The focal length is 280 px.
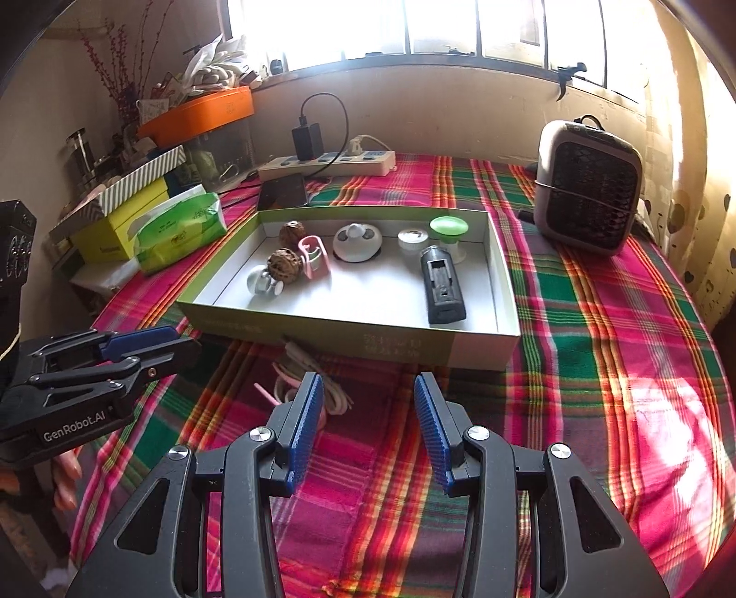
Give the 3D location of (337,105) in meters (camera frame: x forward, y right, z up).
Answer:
(0.485, -0.060, 0.431)

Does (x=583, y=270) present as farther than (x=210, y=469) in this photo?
Yes

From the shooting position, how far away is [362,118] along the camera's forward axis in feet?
1.628

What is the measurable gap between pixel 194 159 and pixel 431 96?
0.498 m

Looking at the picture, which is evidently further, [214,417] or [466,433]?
[214,417]

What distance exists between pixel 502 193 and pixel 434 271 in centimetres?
24.4

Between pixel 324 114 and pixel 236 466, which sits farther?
pixel 324 114

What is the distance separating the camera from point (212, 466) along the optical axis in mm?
65

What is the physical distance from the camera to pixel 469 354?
0.501 feet

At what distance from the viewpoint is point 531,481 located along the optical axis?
0.061 metres

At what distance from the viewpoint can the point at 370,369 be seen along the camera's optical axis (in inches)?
6.80

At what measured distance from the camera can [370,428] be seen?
5.76 inches

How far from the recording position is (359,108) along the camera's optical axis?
481 millimetres

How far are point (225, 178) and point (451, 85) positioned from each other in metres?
0.510

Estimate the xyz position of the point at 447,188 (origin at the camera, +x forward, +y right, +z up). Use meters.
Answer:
(0.364, 0.116, 0.170)

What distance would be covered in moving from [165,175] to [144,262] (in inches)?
13.53

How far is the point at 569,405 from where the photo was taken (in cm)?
13.4
